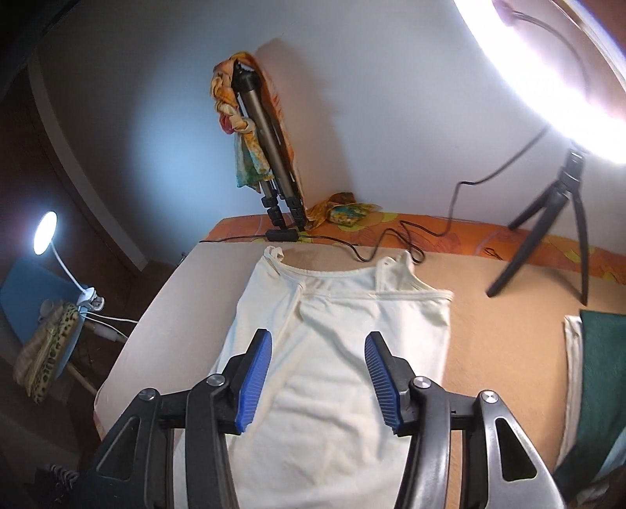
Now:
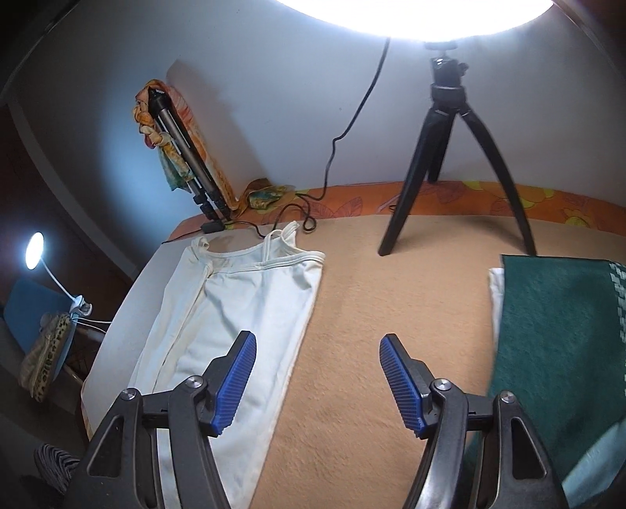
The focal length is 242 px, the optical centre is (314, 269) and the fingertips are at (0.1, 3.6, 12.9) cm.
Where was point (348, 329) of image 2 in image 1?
[478, 364]
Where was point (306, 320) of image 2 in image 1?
[445, 357]
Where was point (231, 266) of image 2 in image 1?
[328, 289]
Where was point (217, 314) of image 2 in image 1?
[327, 345]
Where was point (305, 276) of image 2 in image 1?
[441, 315]
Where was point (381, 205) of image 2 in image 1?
[477, 246]
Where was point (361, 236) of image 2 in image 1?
[470, 276]
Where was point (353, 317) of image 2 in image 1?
[480, 354]
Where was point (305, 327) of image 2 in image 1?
[445, 363]
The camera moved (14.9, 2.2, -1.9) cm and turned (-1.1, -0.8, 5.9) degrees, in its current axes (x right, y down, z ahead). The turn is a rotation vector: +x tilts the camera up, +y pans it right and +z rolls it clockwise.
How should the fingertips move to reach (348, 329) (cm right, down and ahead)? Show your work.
Same point in image 1: (478, 364)
Lens distortion: too large to triangulate
Depth ≈ 20.9 cm
Right of the camera ≈ 3.0 cm
Down from the camera ≈ 5.4 cm
From the fingertips = (right, down, depth) − fingertips = (3.0, 5.4, 20.9) − (0.1, 3.6, 12.9) = (2.9, 1.8, 8.0) cm
Between the fingers? no
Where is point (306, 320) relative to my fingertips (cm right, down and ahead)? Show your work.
Same point in image 1: (445, 357)
Lens distortion: too large to triangulate
Depth ≈ 22.6 cm
Right of the camera = (x − centre x) × depth ÷ focal length = (306 − 314) × 22.6 ÷ 242 = -0.7 cm
Down from the camera = (y − centre y) × depth ÷ focal length = (320 − 269) × 22.6 ÷ 242 = 4.8 cm
From the fingertips = (right, down, depth) − fingertips = (-0.7, 4.8, 22.6) − (0.1, 3.6, 12.9) = (-0.8, 1.2, 9.7) cm
Between the fingers? no
